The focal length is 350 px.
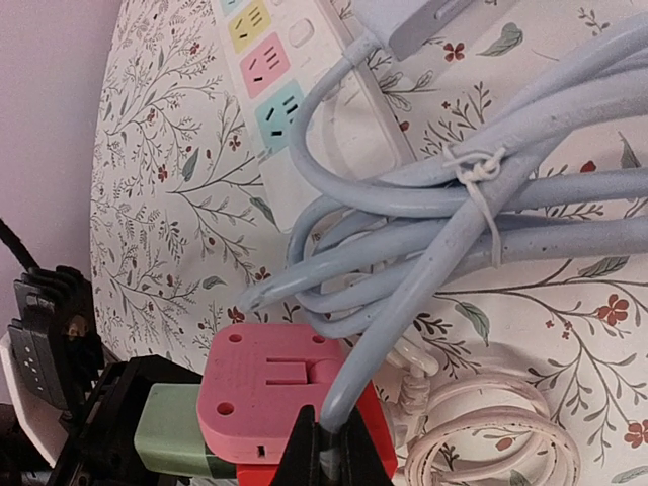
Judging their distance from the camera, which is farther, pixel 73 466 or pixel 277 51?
pixel 277 51

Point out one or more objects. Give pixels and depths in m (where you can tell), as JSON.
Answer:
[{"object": "blue cord", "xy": [425, 284]}, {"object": "power strip", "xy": [268, 62], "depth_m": 0.187}, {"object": "pink socket", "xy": [268, 391], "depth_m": 0.114}, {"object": "white coil", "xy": [486, 446], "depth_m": 0.155}]

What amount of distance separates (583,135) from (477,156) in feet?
0.368

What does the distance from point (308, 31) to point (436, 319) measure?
17.4 cm

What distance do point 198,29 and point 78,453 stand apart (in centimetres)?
34.7

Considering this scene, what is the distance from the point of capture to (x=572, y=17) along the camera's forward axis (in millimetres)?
118

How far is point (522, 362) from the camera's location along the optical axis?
0.146m

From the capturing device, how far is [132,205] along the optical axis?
1.152 feet

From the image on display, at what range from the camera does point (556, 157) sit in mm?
134

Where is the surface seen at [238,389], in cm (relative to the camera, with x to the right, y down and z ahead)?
(-3.1, 5.3, 11.3)

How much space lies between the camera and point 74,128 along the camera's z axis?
43.1cm

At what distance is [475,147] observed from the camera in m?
0.066

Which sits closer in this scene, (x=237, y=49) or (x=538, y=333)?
(x=538, y=333)

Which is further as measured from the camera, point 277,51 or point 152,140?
point 152,140

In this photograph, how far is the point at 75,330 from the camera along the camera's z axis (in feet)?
0.336

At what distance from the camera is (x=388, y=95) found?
0.180 metres

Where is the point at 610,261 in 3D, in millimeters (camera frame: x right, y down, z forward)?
(131, 9, 122)

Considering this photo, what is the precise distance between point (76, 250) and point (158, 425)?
47.8 centimetres
